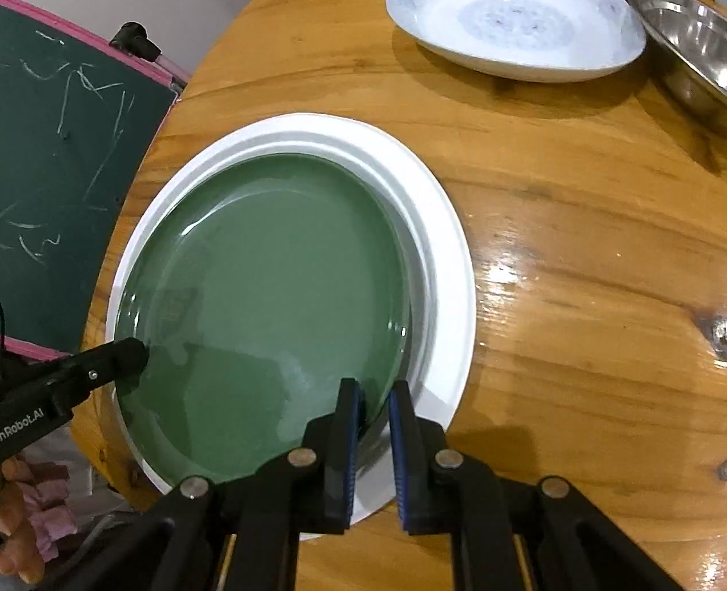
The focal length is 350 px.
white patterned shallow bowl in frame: Yep
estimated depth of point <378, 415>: 12.4cm
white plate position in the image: <445, 260>
